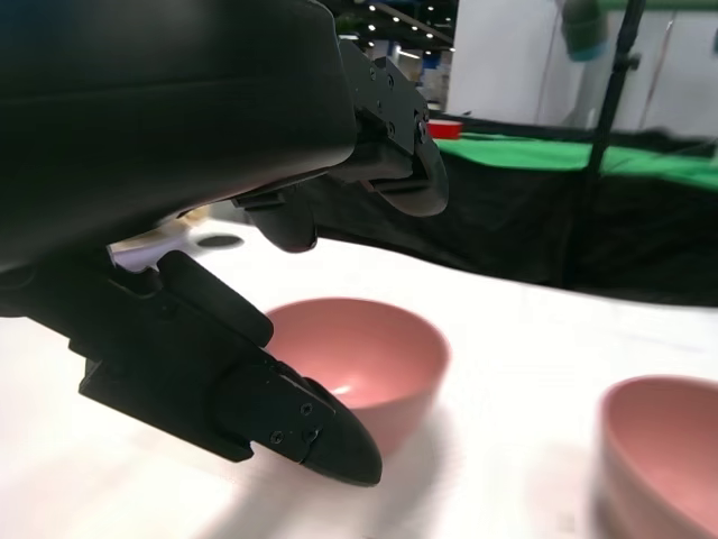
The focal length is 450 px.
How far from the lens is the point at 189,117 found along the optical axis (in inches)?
2.52

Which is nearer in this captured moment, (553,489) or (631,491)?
(631,491)

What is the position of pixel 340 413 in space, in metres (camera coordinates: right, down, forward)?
(-0.006, 0.037, 0.112)

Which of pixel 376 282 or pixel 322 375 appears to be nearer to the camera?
pixel 322 375

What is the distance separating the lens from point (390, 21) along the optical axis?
3921mm

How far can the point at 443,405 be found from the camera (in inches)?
11.45

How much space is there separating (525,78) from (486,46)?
0.651 feet

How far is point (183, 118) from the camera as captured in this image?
0.06 metres

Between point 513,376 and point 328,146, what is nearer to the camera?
point 328,146

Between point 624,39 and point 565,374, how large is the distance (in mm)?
623

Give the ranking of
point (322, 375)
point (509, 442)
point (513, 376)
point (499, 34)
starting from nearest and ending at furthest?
point (509, 442)
point (322, 375)
point (513, 376)
point (499, 34)

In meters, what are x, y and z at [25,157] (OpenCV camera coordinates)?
(-0.040, -0.013, 0.052)

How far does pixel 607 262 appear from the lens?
78.8 cm

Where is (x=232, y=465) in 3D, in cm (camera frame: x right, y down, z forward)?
(-7.0, 10.3, 23.3)

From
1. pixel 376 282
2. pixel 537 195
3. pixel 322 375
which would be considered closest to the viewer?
pixel 322 375

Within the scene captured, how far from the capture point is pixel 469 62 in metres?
1.73

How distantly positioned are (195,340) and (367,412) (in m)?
0.12

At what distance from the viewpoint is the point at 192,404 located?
0.09 meters

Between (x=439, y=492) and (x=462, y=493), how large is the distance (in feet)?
0.04

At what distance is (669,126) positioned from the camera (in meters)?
1.51

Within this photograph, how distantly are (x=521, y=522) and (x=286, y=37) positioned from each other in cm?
22.6

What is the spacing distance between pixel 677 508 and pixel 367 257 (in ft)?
1.41

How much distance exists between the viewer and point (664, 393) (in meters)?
0.23
